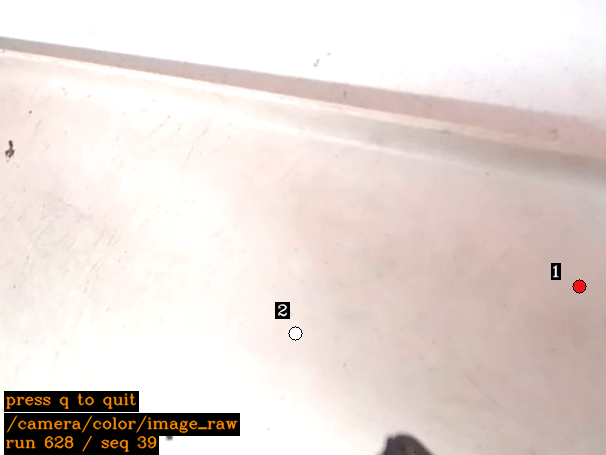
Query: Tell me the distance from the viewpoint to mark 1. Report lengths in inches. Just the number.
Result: 7.4
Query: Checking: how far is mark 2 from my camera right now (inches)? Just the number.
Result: 8.2
